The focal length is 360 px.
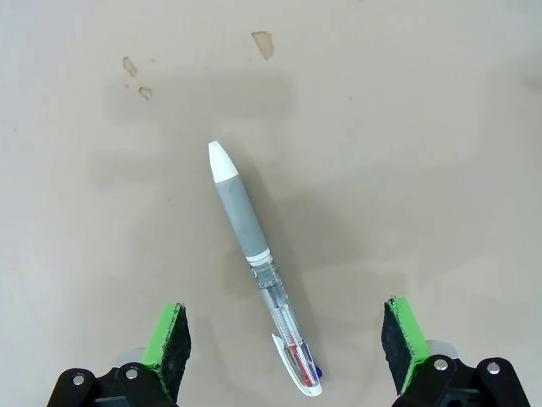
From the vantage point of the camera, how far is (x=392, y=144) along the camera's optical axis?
0.150 meters

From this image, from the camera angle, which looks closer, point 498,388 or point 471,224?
point 498,388

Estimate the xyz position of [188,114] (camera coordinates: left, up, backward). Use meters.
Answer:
(0.035, 0.037, -0.146)

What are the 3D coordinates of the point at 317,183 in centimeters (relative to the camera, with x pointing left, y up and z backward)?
(-2.0, 0.9, -15.4)

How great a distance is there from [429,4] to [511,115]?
66mm

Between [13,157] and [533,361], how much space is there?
0.340 m

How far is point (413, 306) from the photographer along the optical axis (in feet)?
0.560

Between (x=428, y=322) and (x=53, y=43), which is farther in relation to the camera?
(x=428, y=322)

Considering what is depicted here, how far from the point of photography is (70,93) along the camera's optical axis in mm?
142

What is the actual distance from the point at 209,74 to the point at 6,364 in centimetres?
23.0

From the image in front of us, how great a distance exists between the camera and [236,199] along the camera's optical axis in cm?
14.7

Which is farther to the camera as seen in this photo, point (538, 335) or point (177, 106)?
point (538, 335)

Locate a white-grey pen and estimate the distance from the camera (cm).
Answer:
(259, 272), 15.6 cm

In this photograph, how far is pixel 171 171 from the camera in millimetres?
152

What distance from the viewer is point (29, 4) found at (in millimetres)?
130

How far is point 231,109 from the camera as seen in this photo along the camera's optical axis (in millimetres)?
146

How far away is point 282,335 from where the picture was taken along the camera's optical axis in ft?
0.550

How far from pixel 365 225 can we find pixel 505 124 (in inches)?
3.42
